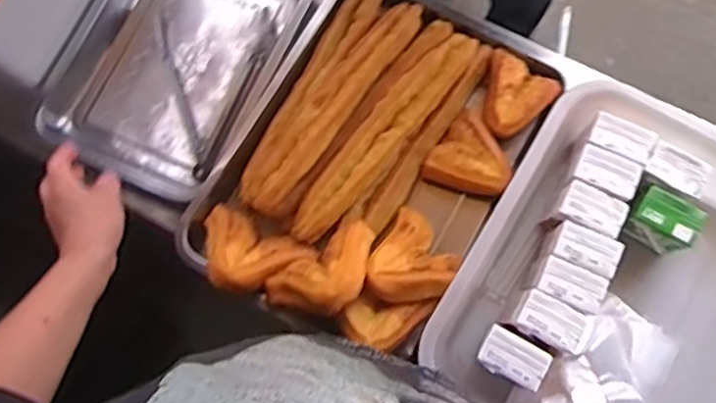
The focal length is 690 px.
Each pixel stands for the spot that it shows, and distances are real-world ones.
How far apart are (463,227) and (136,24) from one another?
512 millimetres

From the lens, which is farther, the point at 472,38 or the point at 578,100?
the point at 472,38

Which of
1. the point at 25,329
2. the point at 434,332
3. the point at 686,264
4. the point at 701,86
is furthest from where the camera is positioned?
the point at 701,86

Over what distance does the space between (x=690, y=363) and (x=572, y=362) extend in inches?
5.09

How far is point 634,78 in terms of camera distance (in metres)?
1.695

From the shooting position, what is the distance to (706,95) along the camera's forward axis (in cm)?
166.6

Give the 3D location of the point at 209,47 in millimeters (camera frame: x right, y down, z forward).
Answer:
(-197, -206, 929)

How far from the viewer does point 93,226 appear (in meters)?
0.622

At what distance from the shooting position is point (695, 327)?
0.774 metres

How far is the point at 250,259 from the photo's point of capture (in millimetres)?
794

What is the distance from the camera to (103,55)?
3.044 ft

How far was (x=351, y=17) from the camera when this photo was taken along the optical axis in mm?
883

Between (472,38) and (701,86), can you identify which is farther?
(701,86)

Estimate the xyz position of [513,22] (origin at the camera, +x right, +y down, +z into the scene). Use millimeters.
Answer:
(314, -363, 1364)

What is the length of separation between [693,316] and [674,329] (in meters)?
0.027

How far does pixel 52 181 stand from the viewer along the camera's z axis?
2.144 feet

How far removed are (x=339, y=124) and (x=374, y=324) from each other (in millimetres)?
234

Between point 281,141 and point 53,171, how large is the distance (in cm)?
25.7

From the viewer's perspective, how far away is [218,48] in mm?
927

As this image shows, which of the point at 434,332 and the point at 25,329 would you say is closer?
the point at 25,329

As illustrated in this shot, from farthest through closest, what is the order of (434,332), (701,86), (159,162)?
(701,86)
(159,162)
(434,332)

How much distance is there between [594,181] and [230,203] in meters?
0.429

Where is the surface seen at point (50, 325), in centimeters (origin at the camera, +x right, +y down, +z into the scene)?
(-23.8, 9.5, 56.7)
